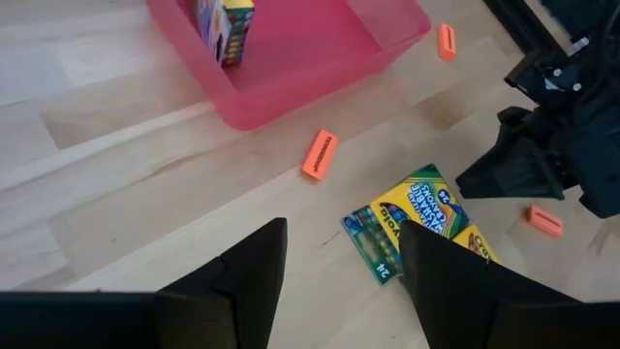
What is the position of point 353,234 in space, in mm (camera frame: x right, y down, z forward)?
(38, 54, 300)

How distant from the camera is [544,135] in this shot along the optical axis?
0.878ft

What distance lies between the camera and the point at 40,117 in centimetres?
23.7

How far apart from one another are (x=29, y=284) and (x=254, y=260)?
0.220m

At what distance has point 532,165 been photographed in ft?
0.870

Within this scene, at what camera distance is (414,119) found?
0.386m

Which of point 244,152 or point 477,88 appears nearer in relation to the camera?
point 244,152

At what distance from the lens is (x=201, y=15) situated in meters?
0.285

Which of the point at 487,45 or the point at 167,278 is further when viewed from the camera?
the point at 487,45

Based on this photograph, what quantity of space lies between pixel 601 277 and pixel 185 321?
0.556 meters

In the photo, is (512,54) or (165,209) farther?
(512,54)

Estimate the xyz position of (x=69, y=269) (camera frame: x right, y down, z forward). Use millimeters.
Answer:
(-166, 63, 212)

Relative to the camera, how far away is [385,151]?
1.152ft

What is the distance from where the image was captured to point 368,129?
0.354 meters

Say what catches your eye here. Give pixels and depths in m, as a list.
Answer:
- table (115, 194): 0.238 m
- small box (225, 23): 0.254 m

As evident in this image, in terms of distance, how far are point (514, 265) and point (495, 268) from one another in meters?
0.361

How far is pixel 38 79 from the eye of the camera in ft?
0.807

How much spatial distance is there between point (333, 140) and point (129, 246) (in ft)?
0.657
